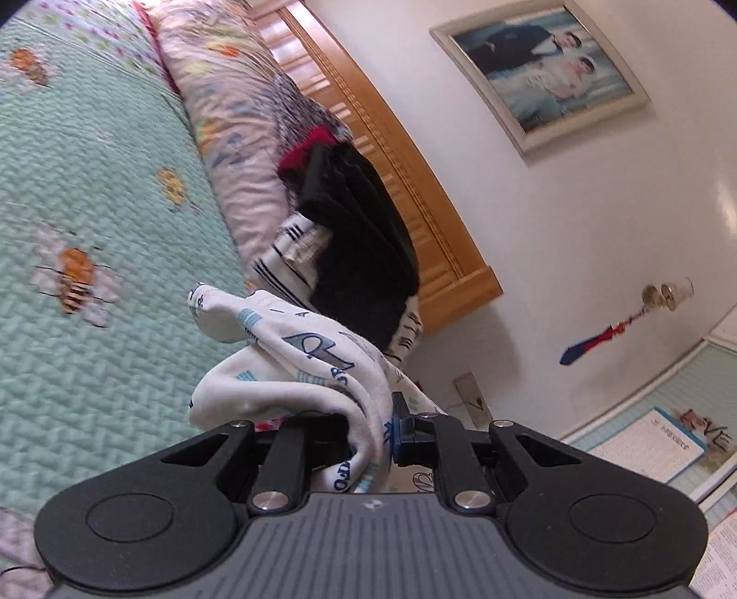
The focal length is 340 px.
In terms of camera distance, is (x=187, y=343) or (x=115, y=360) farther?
(x=187, y=343)

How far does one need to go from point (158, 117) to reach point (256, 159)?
279 mm

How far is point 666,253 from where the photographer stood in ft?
3.713

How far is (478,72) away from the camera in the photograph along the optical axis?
1.155m

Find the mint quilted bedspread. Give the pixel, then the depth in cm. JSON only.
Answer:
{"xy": [92, 378], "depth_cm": 24.9}

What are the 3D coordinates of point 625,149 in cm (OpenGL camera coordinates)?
(113.3, 76.4, -110.2)

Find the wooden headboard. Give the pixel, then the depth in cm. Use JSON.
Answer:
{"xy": [415, 184], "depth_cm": 116.3}

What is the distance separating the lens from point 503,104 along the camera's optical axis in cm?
116.6

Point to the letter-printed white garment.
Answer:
[318, 364]

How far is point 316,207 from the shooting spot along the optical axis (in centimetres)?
59.1

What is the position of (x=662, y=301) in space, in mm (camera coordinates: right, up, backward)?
(1215, 79, -1073)

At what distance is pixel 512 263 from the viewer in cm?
125.6

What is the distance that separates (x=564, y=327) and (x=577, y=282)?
7.70 inches

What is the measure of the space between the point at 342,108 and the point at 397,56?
41.6 centimetres

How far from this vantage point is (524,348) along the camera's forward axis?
129.0 centimetres

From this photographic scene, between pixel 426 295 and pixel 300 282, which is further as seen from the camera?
pixel 426 295

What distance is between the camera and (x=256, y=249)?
640 millimetres

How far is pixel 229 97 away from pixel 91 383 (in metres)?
0.720

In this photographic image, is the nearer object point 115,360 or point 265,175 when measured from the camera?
point 115,360

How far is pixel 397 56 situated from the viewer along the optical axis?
1190mm
